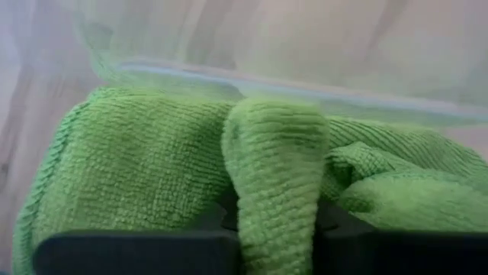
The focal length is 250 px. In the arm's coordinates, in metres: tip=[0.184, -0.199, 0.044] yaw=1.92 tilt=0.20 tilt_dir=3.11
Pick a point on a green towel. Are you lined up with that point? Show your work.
Green towel: pixel (138, 176)
Where the gripper would land: (254, 153)
Offset right in the image ≈ -0.049 m
Offset up in the image ≈ 0.011 m (measured parallel to the ground, though from here the point appears below the landing spot)
Image right, in the arm's axes = (cos(yaw), sin(yaw)) = (cos(1.92), sin(1.92)) = (-0.342, 0.940)
Image up, in the arm's axes = (-sin(yaw), cos(yaw)) = (-0.940, -0.342)
Move = offset right * image right + offset up * image up = -0.049 * (-0.342, 0.940) + 0.011 * (-0.940, -0.342) = (0.006, -0.050) m
Target = tip + move = (0.184, -0.199) + (0.006, -0.050) = (0.190, -0.249) m
Length of the move = sqrt(0.006^2 + (-0.050)^2) = 0.050 m
Lined up (within 0.02 m)? 0.050 >= 0.02, so no
